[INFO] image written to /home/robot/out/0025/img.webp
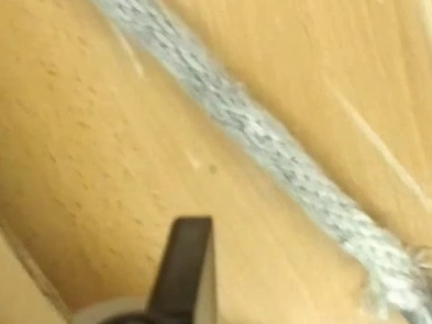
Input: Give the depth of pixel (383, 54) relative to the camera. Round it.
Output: 33 cm
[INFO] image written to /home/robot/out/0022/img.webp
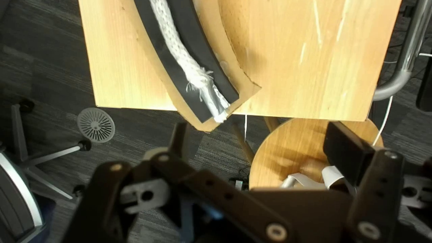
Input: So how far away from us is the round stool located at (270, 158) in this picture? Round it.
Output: 57 cm
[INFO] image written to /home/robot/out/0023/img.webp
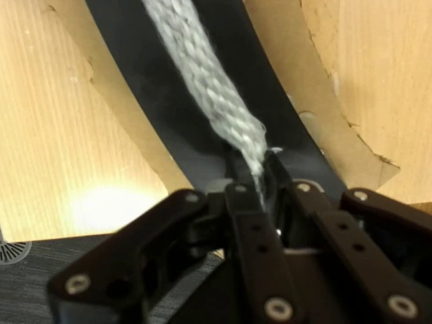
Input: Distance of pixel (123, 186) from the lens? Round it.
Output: 24 cm
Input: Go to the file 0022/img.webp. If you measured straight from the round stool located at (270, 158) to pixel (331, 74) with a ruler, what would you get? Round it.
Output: 26 cm
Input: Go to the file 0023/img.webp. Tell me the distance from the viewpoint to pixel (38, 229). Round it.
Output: 25 cm
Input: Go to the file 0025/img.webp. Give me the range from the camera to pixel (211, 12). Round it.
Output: 33 cm
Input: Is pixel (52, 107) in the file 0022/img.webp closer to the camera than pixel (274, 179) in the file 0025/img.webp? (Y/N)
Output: N
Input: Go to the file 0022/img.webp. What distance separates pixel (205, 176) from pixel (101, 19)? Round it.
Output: 37 cm
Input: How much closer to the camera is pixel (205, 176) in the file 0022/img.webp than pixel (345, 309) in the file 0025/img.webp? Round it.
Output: 26 cm
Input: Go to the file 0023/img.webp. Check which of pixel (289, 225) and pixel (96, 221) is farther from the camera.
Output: pixel (96, 221)
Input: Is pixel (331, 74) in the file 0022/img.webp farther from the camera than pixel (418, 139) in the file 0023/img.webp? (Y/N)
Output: Y
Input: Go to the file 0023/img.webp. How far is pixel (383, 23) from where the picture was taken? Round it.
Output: 23 cm
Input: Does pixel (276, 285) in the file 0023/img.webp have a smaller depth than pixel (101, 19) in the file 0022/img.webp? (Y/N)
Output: Y
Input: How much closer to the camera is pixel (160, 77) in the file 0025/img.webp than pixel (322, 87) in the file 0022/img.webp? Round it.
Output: 5 cm
